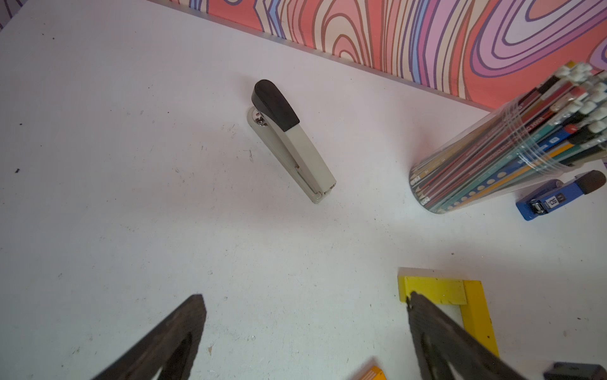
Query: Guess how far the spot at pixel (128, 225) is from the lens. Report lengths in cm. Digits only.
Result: 21
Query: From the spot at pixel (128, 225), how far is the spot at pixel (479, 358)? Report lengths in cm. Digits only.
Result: 27
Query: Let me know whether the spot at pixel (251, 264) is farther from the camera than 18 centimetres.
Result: Yep.
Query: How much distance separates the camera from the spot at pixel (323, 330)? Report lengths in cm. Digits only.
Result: 23
